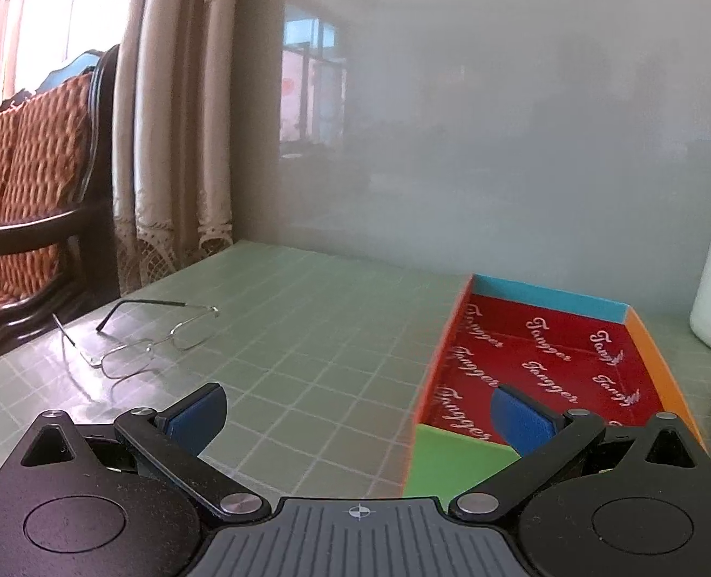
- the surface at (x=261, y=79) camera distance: 60cm
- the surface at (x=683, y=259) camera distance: 43cm
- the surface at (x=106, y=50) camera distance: 62cm
